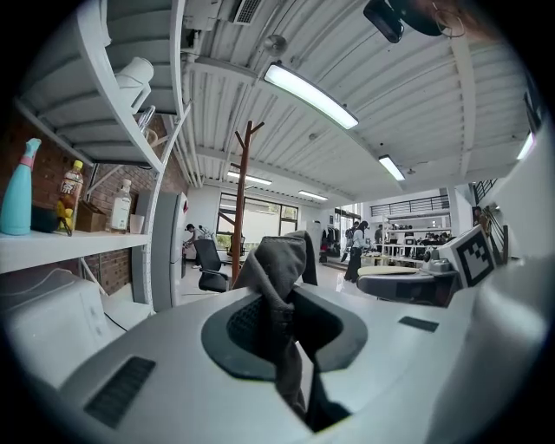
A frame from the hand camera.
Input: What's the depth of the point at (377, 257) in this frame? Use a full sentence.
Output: The point at (377, 257) lies at roughly 2.70 m from the camera.
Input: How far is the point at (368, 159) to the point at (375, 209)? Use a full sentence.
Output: The direct distance between the point at (368, 159) and the point at (375, 209) works out to 2.76 m.
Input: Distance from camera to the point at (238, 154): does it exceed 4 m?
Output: No.
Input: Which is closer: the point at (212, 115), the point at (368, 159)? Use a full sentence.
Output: Looking at the point at (212, 115) and the point at (368, 159), what sits nearer the lens is the point at (212, 115).
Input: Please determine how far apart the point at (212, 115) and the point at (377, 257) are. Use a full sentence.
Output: Taking depth into account, the point at (212, 115) and the point at (377, 257) are 4.52 m apart.
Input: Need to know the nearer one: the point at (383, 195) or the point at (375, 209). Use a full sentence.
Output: Of the point at (383, 195) and the point at (375, 209), the shallower in depth is the point at (383, 195).
